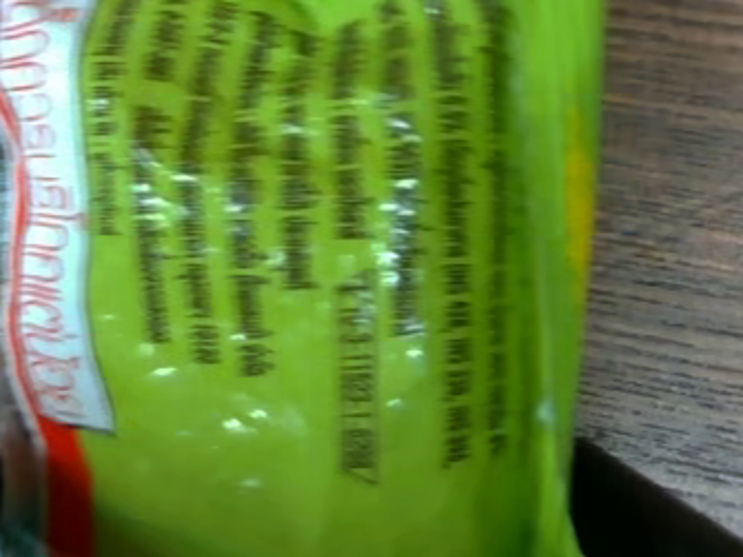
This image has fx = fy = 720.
Euclidean distance, fingertips → the green packet located at (304,145)?
[1] 3.1 cm
[2] 4.7 cm
[3] 7.2 cm
2
